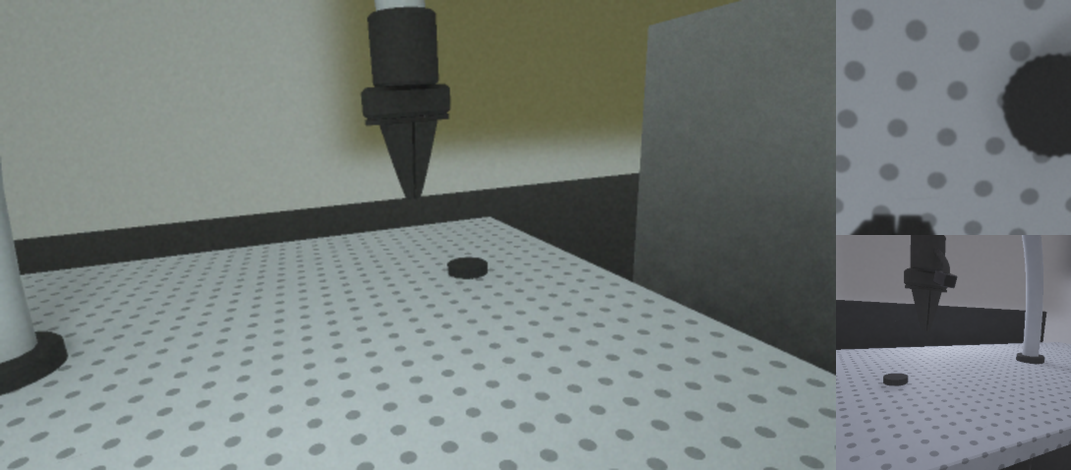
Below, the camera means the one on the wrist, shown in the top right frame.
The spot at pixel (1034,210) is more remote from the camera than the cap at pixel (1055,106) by 0.04 meters.
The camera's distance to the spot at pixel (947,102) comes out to 0.21 meters.
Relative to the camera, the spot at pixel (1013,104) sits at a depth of 0.20 meters.
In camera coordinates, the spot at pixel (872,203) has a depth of 0.23 meters.
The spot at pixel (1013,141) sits 0.22 meters from the camera.
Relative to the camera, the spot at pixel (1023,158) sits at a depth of 0.22 meters.
